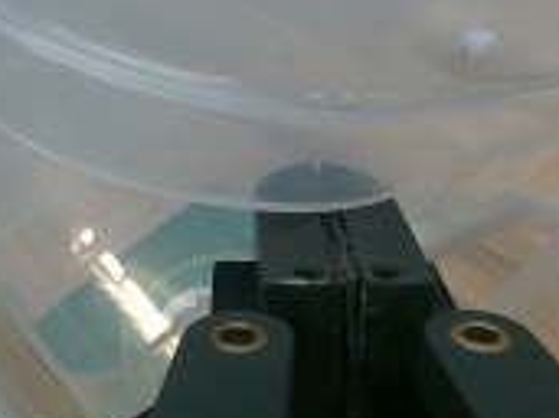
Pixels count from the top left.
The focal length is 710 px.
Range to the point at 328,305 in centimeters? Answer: 8.2cm
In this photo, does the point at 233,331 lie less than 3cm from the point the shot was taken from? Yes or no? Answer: No
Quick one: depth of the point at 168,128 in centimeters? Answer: 9.2cm
